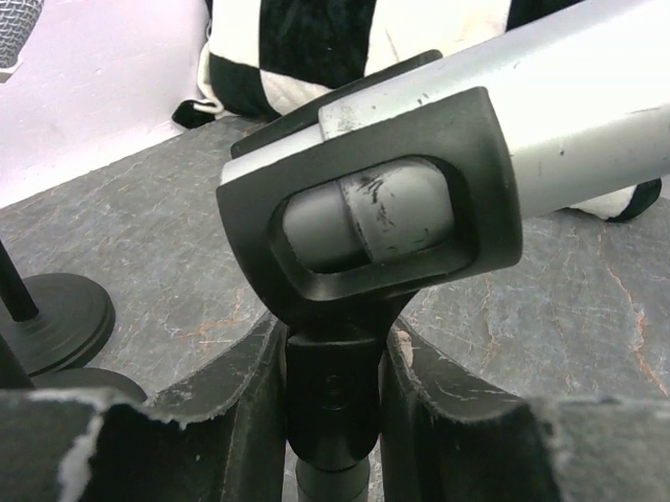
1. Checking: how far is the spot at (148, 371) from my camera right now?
324 mm
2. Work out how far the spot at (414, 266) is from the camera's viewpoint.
80 mm
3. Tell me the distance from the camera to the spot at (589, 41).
66 mm
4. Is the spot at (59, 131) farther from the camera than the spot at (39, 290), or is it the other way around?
The spot at (59, 131)
